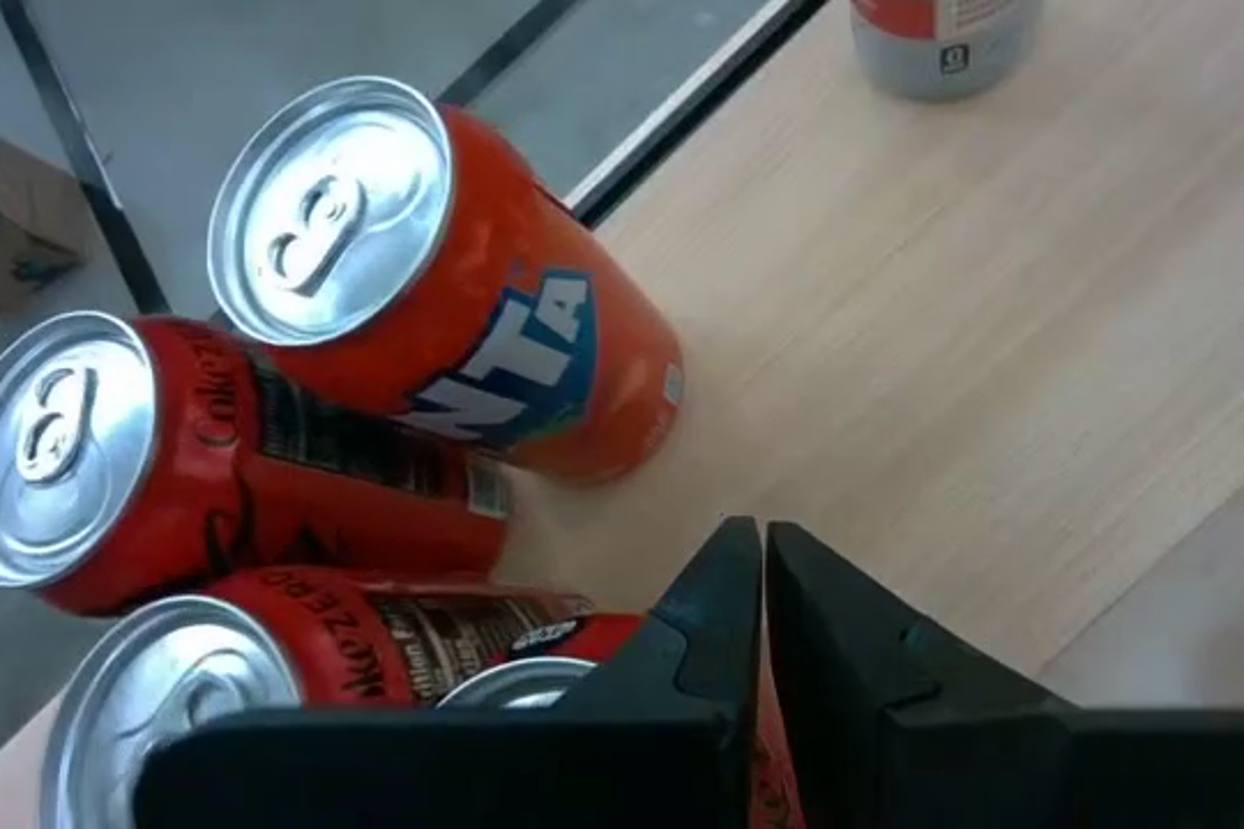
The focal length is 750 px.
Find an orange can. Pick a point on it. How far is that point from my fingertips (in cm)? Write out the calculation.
Where the fingertips would meet: pixel (762, 552), depth ≈ 11.0 cm
Orange can: pixel (427, 291), depth ≈ 12.9 cm
Forward = object depth − fingertip depth = 12.9 − 11.0 = 1.9 cm
Right of the fingertips ≈ -5.6 cm
Down from the fingertips ≈ -4.2 cm
Total distance = √(forward² + right² + down²) = √(1.9² + (-5.6)² + (-4.2)²) = 7.3 cm
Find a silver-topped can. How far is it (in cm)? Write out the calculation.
Location: (941, 47)
Opposite edges: (858, 50), (1026, 50)
Span in pixels = 1026 − 858 = 168 px
Real span ≈ 4.9 cm
Depth = focal length × real span / span in pixels = 750 × 4.9 / 168 = 21.9 cm
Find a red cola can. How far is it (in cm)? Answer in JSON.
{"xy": [162, 470], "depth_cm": 13.4}
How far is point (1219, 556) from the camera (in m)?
0.223
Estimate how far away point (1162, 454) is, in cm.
19.5
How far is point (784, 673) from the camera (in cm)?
8.9
